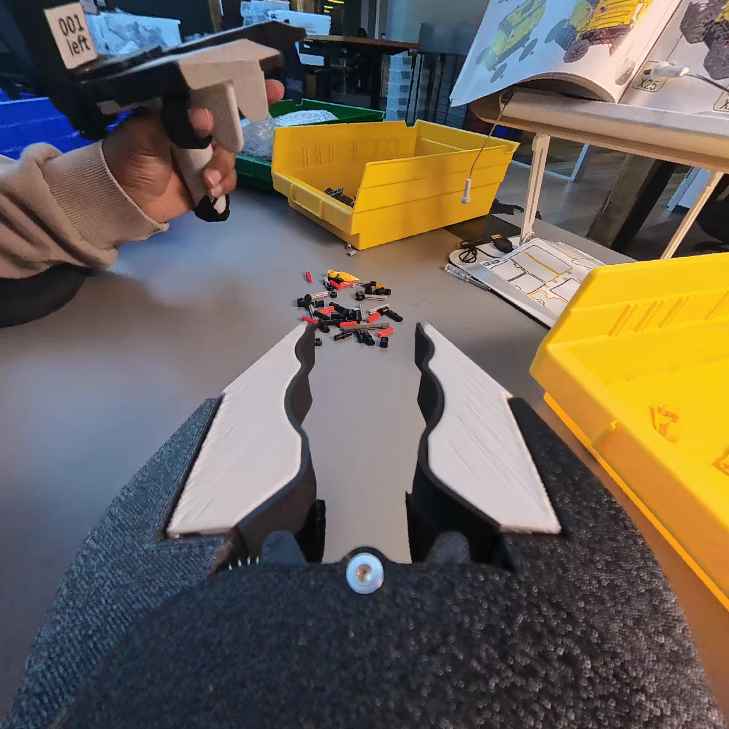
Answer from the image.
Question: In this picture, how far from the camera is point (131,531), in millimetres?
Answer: roughly 62mm

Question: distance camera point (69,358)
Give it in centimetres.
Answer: roughly 25.9cm

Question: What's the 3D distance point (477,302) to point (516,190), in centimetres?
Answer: roughly 336.0cm

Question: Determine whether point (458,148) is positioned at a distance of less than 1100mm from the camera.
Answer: yes

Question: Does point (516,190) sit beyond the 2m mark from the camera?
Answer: yes

